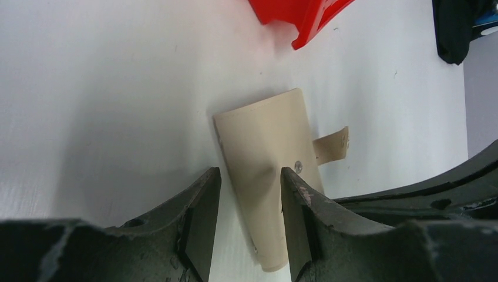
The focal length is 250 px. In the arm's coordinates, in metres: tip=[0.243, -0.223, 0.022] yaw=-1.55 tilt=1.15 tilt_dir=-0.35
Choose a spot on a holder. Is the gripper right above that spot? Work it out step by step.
Holder: at (264, 135)
Spot straight below the gripper: (244, 173)
Error right in the image ≈ 0.008 m
Error up in the image ≈ 0.024 m
Image right, in the arm's axes = (cos(yaw), sin(yaw)) = (cos(-1.55), sin(-1.55)) = (0.021, -1.000)
Image up, in the arm's axes = (-sin(yaw), cos(yaw)) = (1.000, 0.021)
Move = error right × image right + error up × image up = 0.008 × (0.021, -1.000) + 0.024 × (1.000, 0.021) = (0.024, -0.007) m
Goal = tip + move = (0.243, -0.223) + (0.024, -0.007) = (0.267, -0.230) m
Distance to move = √(0.024² + (-0.007)²) = 0.025 m
Lined up (within 0.02 m)? 0.025 ≥ 0.02, so no
